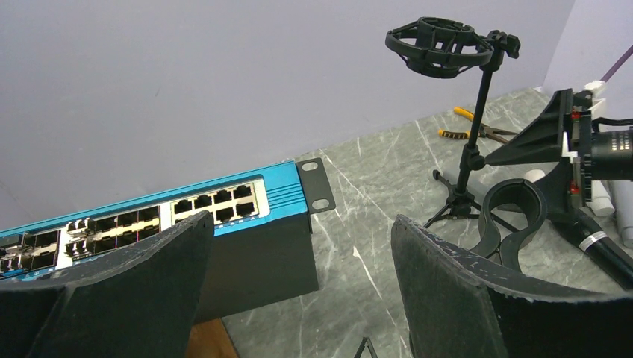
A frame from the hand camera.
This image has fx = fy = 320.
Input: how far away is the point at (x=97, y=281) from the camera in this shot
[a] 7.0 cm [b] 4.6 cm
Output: a
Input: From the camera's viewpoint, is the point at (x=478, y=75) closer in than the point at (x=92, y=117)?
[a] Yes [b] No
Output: b
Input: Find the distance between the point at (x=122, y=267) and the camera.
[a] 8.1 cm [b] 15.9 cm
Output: a
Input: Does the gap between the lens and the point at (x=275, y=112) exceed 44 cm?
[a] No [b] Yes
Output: b
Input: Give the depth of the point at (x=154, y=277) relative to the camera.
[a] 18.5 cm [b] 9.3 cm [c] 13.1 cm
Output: b
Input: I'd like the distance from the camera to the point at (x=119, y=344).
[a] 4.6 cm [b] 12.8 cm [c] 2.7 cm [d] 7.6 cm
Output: d
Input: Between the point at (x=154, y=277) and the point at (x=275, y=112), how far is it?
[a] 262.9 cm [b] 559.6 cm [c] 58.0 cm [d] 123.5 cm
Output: c
